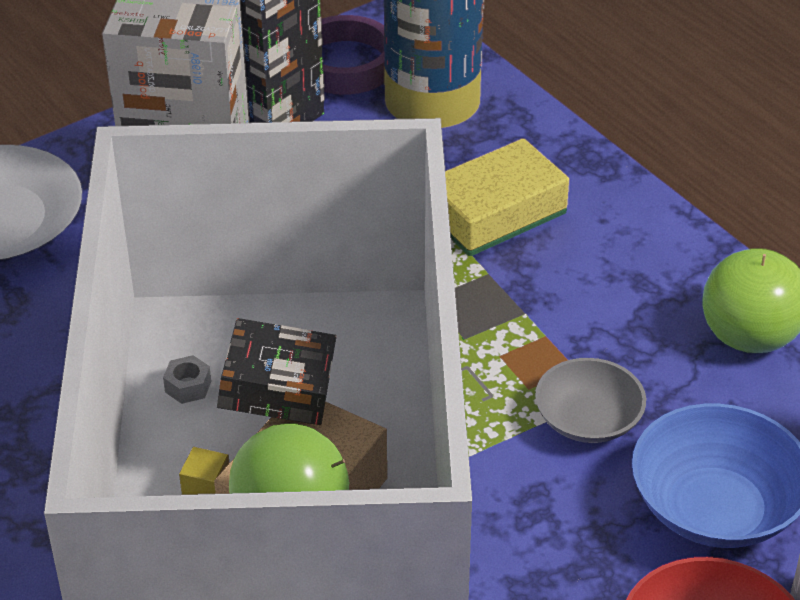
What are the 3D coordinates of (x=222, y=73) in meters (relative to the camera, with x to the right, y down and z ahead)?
(-0.144, -0.183, 1.485)

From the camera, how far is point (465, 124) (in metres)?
1.666

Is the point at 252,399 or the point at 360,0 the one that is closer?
the point at 252,399

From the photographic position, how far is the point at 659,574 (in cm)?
124.6

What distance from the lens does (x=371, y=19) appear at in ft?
5.727

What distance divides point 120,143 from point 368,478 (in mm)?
318

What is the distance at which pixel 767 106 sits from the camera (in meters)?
2.688

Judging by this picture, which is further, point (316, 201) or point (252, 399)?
point (316, 201)

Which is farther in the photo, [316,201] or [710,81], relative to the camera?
[710,81]

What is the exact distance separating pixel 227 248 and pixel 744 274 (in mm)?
406

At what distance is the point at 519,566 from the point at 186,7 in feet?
1.766

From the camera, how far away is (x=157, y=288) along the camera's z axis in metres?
1.490

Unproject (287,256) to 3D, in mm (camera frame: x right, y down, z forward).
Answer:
(-90, -35, 1471)

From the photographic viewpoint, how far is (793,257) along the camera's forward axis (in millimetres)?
2448

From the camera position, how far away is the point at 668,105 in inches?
105.94

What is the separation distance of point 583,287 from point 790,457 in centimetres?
25.4

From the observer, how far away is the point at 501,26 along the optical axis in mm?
2838

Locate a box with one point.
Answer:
[277, 371]

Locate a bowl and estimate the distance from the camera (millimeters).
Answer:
(590,399), 1410 millimeters
